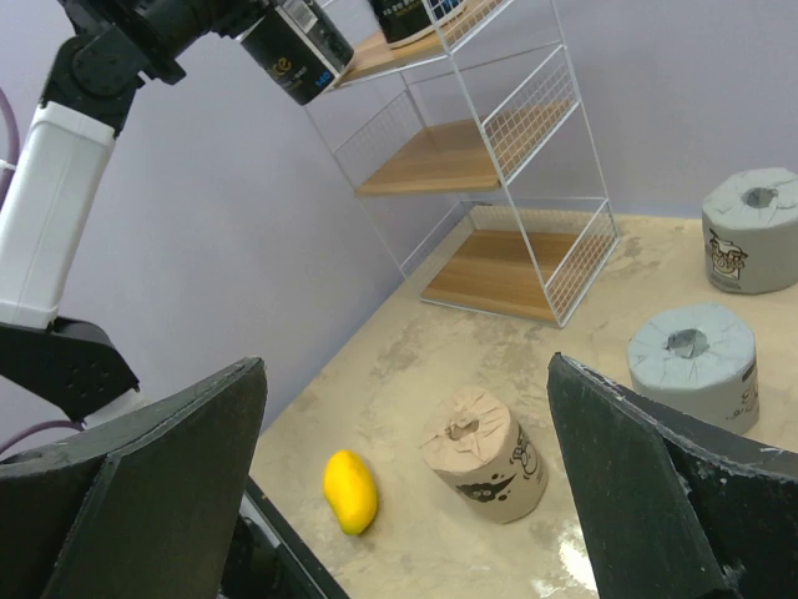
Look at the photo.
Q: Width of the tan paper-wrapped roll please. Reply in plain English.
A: Side to side, the width of the tan paper-wrapped roll is about 3.6in.
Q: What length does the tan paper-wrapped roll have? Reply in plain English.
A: At its longest, the tan paper-wrapped roll measures roughly 5.7in.
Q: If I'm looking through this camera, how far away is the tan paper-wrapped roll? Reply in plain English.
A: The tan paper-wrapped roll appears at a camera distance of 19.3in.
